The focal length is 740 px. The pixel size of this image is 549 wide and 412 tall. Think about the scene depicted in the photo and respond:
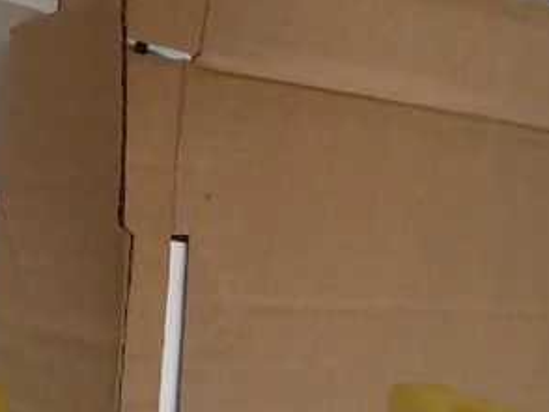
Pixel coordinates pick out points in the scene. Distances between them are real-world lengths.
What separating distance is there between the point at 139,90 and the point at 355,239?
0.089 m

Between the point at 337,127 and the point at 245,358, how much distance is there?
0.264 ft

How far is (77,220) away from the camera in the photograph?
0.161 m

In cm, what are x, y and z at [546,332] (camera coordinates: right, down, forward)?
(10.2, 4.7, 29.8)

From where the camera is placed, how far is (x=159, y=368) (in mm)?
210

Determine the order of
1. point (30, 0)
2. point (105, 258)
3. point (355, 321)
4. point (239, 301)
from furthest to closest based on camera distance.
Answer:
point (355, 321), point (239, 301), point (30, 0), point (105, 258)

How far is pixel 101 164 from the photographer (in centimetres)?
15.6

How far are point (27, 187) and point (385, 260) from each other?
128mm

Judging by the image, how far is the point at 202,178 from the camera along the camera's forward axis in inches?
8.63

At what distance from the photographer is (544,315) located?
0.298 m

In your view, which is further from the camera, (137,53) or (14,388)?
(137,53)

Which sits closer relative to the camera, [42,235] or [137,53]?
[42,235]

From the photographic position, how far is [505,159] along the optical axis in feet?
0.950

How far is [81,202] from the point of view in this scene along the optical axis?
0.525 feet

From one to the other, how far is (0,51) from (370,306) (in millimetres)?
143

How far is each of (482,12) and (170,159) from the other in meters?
0.143

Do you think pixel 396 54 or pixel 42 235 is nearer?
pixel 42 235

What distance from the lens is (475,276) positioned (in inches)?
10.98

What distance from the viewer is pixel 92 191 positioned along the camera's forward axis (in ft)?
0.517

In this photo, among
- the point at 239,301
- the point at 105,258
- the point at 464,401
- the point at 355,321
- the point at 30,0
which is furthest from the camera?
the point at 355,321

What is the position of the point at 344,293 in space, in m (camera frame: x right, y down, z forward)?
(0.022, 0.028, 0.246)

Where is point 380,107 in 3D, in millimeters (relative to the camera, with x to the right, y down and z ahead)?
(35, -34, 257)
